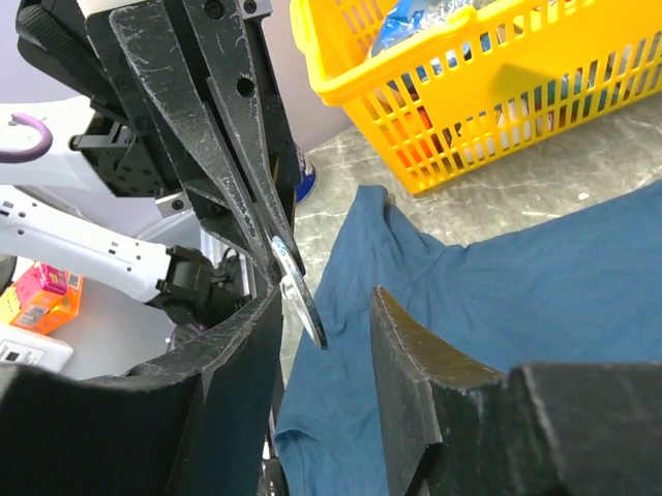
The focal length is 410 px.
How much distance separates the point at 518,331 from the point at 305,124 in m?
0.510

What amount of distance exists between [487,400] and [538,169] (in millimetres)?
551

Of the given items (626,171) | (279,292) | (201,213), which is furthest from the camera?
(626,171)

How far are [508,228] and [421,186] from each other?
131mm

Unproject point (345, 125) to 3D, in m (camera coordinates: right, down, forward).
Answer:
(0.014, -0.226, 0.762)

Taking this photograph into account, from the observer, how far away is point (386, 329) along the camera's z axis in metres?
0.103

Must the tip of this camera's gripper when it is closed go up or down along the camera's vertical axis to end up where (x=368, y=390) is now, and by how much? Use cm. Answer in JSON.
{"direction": "down", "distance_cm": 14.9}

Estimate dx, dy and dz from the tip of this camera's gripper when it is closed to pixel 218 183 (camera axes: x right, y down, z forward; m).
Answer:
(-0.042, -0.043, 0.012)

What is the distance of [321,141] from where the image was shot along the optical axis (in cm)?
77.4

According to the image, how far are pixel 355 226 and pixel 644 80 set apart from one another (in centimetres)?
39.4

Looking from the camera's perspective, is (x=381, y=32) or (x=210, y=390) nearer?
(x=210, y=390)

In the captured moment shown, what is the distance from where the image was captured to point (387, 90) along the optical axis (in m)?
0.414

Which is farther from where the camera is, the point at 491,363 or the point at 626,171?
the point at 626,171

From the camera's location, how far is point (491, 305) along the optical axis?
0.461m

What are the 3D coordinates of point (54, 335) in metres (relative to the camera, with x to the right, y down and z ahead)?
(-0.573, 0.180, 0.811)

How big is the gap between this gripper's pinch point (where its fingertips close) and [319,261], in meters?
0.458

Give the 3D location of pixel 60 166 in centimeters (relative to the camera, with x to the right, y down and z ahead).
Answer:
(-21.0, -6.0, 30.4)

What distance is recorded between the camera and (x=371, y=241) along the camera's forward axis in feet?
1.885

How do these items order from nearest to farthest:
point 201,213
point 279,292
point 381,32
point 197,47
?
point 279,292 → point 197,47 → point 201,213 → point 381,32

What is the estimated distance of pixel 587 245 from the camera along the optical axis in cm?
44.7

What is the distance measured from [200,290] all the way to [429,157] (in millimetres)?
344

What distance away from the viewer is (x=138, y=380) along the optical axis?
0.204 feet

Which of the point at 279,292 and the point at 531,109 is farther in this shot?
the point at 531,109

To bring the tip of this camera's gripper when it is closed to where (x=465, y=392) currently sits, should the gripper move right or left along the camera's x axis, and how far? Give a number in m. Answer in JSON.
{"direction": "right", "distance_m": 0.019}

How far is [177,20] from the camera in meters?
0.164

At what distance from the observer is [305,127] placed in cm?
75.2

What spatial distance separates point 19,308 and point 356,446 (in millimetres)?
691
